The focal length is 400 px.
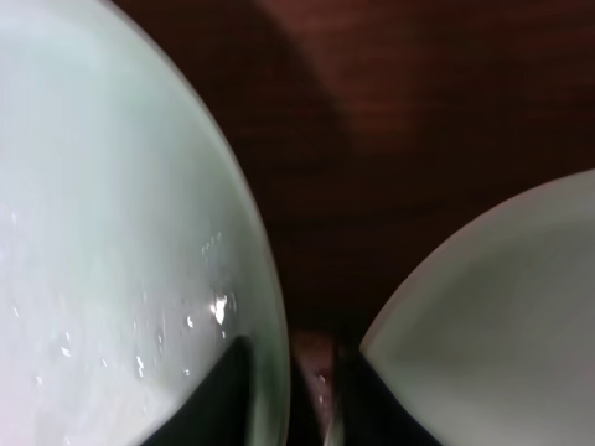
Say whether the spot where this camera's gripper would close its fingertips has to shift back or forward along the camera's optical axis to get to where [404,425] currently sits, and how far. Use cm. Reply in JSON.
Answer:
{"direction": "back", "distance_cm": 3.3}

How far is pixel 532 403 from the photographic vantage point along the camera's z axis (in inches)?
5.08

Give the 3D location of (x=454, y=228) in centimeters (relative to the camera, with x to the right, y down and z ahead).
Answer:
(5.0, 0.2, 13.1)

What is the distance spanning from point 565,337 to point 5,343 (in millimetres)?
184

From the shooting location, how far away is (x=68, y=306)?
13.3 cm

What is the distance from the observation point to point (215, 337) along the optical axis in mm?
129

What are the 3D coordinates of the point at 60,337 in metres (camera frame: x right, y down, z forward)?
(-0.080, 0.039, 0.133)

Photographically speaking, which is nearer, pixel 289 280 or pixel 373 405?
pixel 373 405

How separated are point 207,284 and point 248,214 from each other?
1.03 inches

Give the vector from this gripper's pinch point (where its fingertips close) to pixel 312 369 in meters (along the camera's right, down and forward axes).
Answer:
(0.008, 0.013, 0.035)

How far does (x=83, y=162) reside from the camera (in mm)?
132

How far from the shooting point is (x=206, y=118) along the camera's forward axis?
134mm

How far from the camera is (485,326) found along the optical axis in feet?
0.425

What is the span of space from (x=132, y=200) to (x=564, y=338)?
147 mm

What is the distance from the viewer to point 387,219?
0.432ft

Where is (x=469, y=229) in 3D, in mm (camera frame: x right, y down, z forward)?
(55, 2, 130)

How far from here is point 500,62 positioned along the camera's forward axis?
133 millimetres

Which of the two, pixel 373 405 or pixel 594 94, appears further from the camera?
pixel 594 94

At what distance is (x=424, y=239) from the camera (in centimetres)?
13.1

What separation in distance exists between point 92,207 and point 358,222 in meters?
0.089

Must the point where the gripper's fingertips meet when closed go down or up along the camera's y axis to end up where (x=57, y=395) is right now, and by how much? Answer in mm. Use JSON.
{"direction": "down", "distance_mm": 24}

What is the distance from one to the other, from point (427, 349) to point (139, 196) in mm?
106

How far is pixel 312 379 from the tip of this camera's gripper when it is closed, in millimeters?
39

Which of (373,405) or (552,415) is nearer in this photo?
(373,405)
